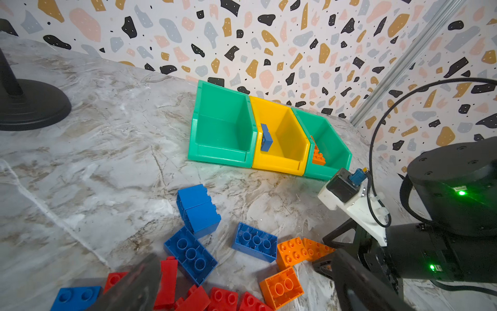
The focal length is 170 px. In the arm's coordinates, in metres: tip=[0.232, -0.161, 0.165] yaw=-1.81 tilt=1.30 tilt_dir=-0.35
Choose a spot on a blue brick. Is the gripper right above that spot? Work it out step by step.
Blue brick: pixel (75, 298)
Going straight down, the gripper lands at: (201, 304)
Error right in the picture: about -0.111 m
Error up in the picture: about 0.001 m
Picture right, in the arm's axes = (cos(yaw), sin(yaw)) = (cos(-1.81), sin(-1.81)) = (-0.237, -0.972)
Picture up, in the arm's axes = (-sin(yaw), cos(yaw)) = (0.972, -0.237)
Move = error right * picture right + error up * picture up = -0.111 * (-0.237, -0.972) + 0.001 * (0.972, -0.237) = (0.027, 0.108) m
Target = tip + move = (0.232, -0.161) + (0.027, 0.108) = (0.259, -0.053) m
Distance to move = sqrt(0.027^2 + 0.108^2) = 0.111 m
Lined up (within 0.02 m)? 0.111 >= 0.02, so no
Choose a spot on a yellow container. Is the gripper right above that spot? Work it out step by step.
Yellow container: pixel (285, 147)
Going straight down, the gripper lands at: (201, 304)
Error right in the picture: about 0.158 m
Error up in the picture: about 0.305 m
Picture right, in the arm's axes = (cos(yaw), sin(yaw)) = (cos(-1.81), sin(-1.81)) = (-0.237, -0.972)
Picture up, in the arm's axes = (-sin(yaw), cos(yaw)) = (0.972, -0.237)
Move = error right * picture right + error up * picture up = 0.158 * (-0.237, -0.972) + 0.305 * (0.972, -0.237) = (0.259, -0.226) m
Target = tip + move = (0.232, -0.161) + (0.259, -0.226) = (0.491, -0.387) m
Distance to move = sqrt(0.259^2 + (-0.226)^2) = 0.344 m
Lined up (within 0.02 m)? 0.344 >= 0.02, so no
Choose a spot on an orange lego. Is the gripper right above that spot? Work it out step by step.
Orange lego: pixel (280, 287)
Going straight down, the gripper lands at: (201, 304)
Error right in the picture: about 0.098 m
Error up in the picture: about 0.023 m
Picture right, in the arm's axes = (cos(yaw), sin(yaw)) = (cos(-1.81), sin(-1.81)) = (-0.237, -0.972)
Picture up, in the arm's axes = (-sin(yaw), cos(yaw)) = (0.972, -0.237)
Move = error right * picture right + error up * picture up = 0.098 * (-0.237, -0.972) + 0.023 * (0.972, -0.237) = (-0.001, -0.101) m
Target = tip + move = (0.232, -0.161) + (-0.001, -0.101) = (0.231, -0.262) m
Distance to move = sqrt((-0.001)^2 + (-0.101)^2) = 0.101 m
Lined up (within 0.02 m)? 0.101 >= 0.02, so no
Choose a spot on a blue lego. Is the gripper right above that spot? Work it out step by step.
Blue lego: pixel (254, 242)
Going straight down, the gripper lands at: (201, 304)
Error right in the picture: about 0.069 m
Error up in the picture: about 0.076 m
Picture right, in the arm's axes = (cos(yaw), sin(yaw)) = (cos(-1.81), sin(-1.81)) = (-0.237, -0.972)
Picture up, in the arm's axes = (-sin(yaw), cos(yaw)) = (0.972, -0.237)
Move = error right * picture right + error up * picture up = 0.069 * (-0.237, -0.972) + 0.076 * (0.972, -0.237) = (0.058, -0.085) m
Target = tip + move = (0.232, -0.161) + (0.058, -0.085) = (0.290, -0.246) m
Distance to move = sqrt(0.058^2 + (-0.085)^2) = 0.103 m
Lined up (within 0.02 m)? 0.103 >= 0.02, so no
